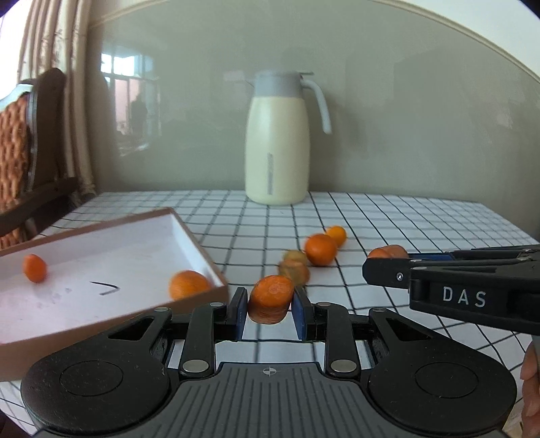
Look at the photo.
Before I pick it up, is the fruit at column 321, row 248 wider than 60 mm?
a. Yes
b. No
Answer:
b. No
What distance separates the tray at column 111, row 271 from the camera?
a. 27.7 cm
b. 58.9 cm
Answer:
a. 27.7 cm
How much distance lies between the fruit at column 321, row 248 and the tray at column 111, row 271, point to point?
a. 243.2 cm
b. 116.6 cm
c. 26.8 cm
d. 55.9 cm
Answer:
c. 26.8 cm
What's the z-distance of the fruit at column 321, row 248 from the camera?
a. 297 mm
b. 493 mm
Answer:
a. 297 mm
